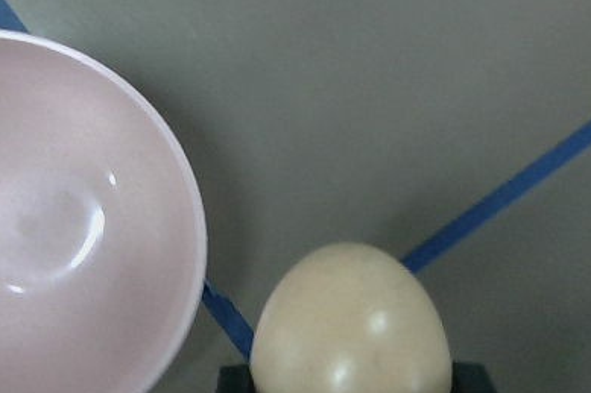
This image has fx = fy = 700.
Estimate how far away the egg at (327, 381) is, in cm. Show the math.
Real span ≈ 4.0 cm
Edges: (254, 381), (450, 381)
Span in the image = 450 − 254 = 196 px
Depth = focal length × real span ÷ span in the image = 700 × 4.0 ÷ 196 = 14.3 cm
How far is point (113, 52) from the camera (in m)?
0.301
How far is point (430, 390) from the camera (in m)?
0.137
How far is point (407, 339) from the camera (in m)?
0.138
